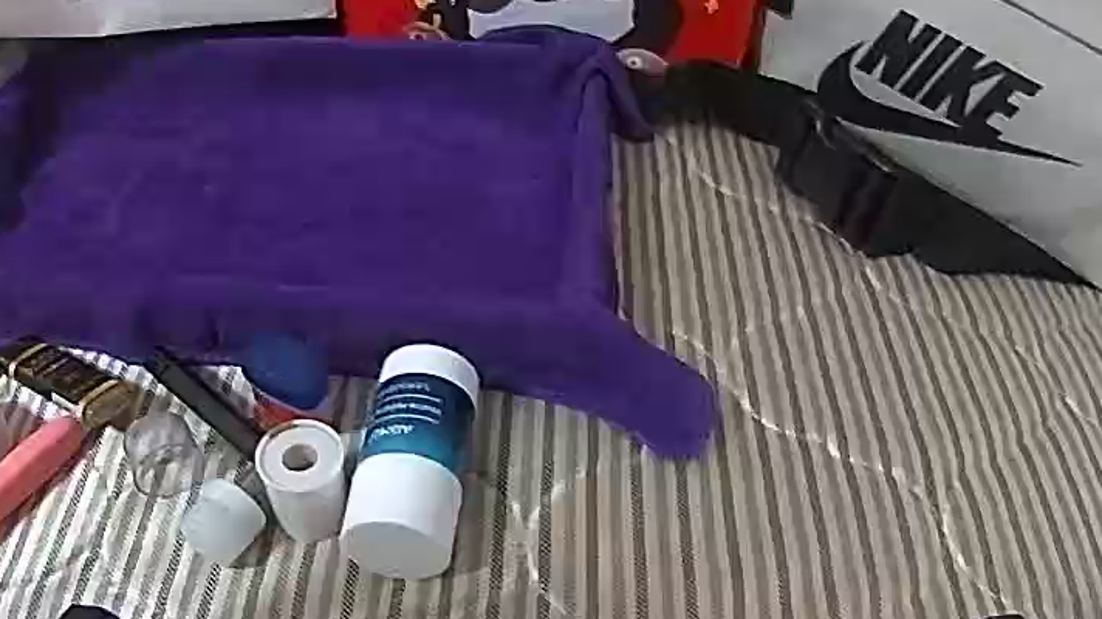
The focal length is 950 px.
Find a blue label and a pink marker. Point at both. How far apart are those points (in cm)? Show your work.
Blue label: pixel (415, 435), depth: about 30.1 cm
Pink marker: pixel (10, 485), depth: about 30.3 cm
Difference across the image: about 15.5 cm
Depth difference = 30.3 - 30.1 = 0.2 cm
Straight-line distance = sqrt(difference across the image^2 + depth difference^2) = sqrt(15.5^2 + 0.2^2) = 15.5 cm
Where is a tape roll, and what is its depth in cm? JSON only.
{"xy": [307, 477], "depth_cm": 29.5}
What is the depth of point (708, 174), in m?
0.470
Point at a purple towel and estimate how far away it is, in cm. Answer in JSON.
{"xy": [280, 206], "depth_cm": 43.3}
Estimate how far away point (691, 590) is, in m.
0.300
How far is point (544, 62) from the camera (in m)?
0.476
